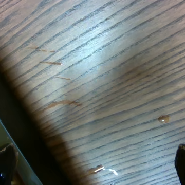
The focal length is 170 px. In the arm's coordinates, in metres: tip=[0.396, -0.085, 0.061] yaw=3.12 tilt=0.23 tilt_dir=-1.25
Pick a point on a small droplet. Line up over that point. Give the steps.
Small droplet: pixel (163, 119)
Where the gripper would land: (101, 113)
Offset right in the picture: about 0.059 m
Offset up in the picture: about -0.004 m
Picture right, in the arm's axes = (cos(yaw), sin(yaw)) = (cos(3.12), sin(3.12)) = (-1.000, 0.022)
Picture up, in the arm's axes = (-sin(yaw), cos(yaw)) = (-0.022, -1.000)
Move = offset right * picture right + offset up * picture up = 0.059 * (-1.000, 0.022) + (-0.004) * (-0.022, -1.000) = (-0.059, 0.005) m
Target = tip + move = (0.396, -0.085) + (-0.059, 0.005) = (0.337, -0.080) m
Distance to move = sqrt((-0.059)^2 + 0.005^2) = 0.059 m
Lined up before moving (within 0.02 m)? 0.059 >= 0.02, so no
